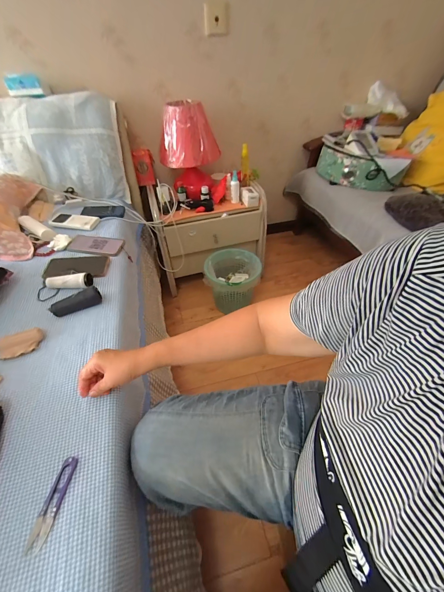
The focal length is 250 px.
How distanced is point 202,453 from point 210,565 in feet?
1.613

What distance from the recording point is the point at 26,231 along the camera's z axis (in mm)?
809

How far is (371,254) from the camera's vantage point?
0.276m

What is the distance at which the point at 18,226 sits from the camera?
31.07 inches

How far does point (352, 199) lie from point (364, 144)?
0.223m

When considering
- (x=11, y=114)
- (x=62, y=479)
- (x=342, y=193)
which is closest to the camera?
(x=62, y=479)

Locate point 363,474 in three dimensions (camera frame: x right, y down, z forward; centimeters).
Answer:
(13.6, 17.2, 24.3)

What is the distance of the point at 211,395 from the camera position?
0.474 metres

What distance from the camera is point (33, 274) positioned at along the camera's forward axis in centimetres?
67.4

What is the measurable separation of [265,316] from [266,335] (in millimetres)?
30

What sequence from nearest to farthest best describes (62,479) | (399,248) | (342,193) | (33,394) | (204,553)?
(399,248), (62,479), (33,394), (204,553), (342,193)

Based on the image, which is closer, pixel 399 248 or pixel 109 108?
pixel 399 248

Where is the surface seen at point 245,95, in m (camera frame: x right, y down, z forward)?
(0.110, -0.943, 1.190)

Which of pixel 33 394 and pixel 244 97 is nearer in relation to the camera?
pixel 33 394

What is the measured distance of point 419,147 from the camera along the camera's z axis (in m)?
1.134

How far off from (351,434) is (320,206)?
1.146 meters

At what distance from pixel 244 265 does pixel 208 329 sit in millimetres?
824

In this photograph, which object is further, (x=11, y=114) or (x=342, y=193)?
(x=342, y=193)

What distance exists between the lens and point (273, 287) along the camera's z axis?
1378mm

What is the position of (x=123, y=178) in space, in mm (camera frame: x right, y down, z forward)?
(-409, -486, 1048)

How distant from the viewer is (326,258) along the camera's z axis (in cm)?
150.6

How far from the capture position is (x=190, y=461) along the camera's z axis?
1.279 ft

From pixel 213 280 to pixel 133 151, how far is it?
0.715 meters
